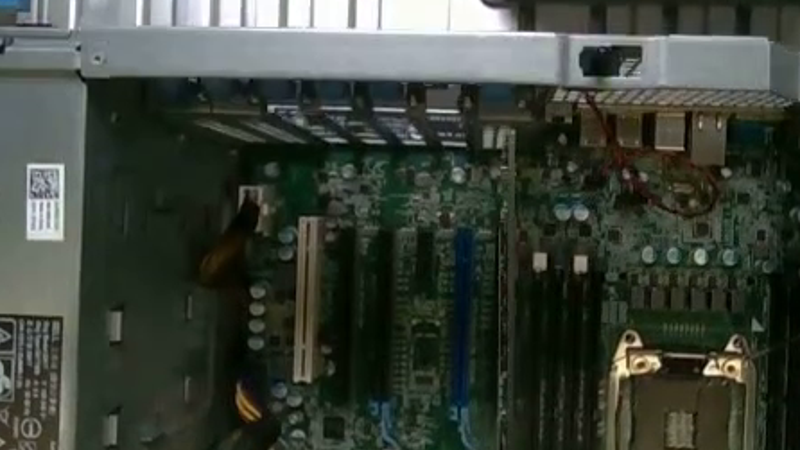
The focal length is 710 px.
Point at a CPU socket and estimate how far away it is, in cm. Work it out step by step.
Position in the image: (678, 409)
Opposite edges: (607, 420), (754, 427)
Size in the image = √((754 - 607)² + (427 - 420)²) = 147 px
True size ≈ 7.7 cm
Depth = focal length × true size / size in the image = 710 × 7.7 / 147 = 37.2 cm
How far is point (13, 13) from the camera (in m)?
0.242
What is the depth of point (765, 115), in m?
0.347
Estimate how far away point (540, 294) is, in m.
0.372
